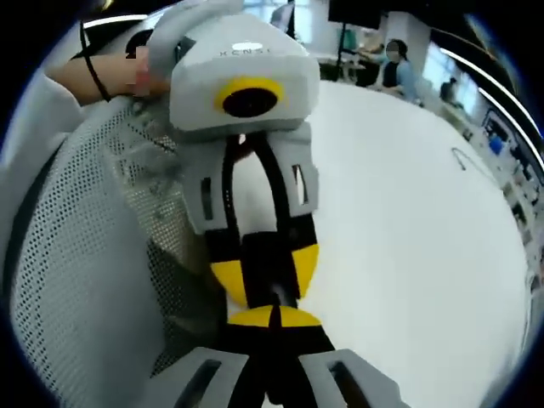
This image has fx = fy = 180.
> Give me the depth of the surface at (421, 173). Measure in inches. Round it.
about 10 inches
> Please tell me the depth of the surface at (349, 290) as seen from the camera. Measure in inches. Round it.
about 6 inches
> how far away is the surface at (295, 205) from the camera in this shot
Measure in inches. Round it.
about 5 inches
> Please tell me whether the surface at (270, 321) or the surface at (342, 263) is farther from the camera.
the surface at (342, 263)
> Can you tell how far the surface at (192, 127) is from the camera in inches? Round it.
about 3 inches
> Find out if the surface at (356, 274) is farther than 13 inches from the camera
Answer yes or no.
no
> In the actual world, the surface at (421, 173) is how far from the surface at (342, 263) in inches? Round it.
about 10 inches
